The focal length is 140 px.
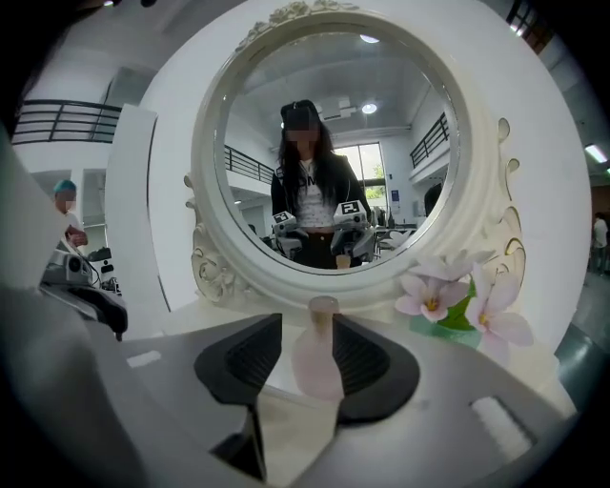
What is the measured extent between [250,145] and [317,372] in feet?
18.23

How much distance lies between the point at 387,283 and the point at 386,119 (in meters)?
6.46

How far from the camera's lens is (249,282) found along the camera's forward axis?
23.3 centimetres

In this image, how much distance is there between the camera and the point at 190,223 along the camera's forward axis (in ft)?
1.07

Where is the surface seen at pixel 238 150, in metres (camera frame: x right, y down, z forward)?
(-2.111, -2.947, 3.841)

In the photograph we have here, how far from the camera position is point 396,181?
189.72 inches

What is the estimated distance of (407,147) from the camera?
13.793 feet

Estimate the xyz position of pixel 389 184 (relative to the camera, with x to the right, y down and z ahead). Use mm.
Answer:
(3287, -2328, 4983)

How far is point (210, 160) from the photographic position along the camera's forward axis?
0.827 ft

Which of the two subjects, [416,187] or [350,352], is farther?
[416,187]

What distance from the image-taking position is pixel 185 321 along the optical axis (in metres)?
0.24

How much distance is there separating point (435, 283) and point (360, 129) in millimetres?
6544

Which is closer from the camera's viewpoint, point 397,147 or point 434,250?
point 434,250

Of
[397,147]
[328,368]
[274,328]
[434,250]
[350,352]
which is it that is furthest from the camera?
[397,147]

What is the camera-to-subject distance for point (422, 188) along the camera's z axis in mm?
4365

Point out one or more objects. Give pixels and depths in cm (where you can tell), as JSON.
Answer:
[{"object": "ornate round mirror", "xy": [207, 191]}, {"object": "small container", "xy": [317, 367], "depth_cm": 16.0}]

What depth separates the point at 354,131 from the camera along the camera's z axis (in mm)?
4602

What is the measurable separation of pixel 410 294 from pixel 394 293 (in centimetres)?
3.8
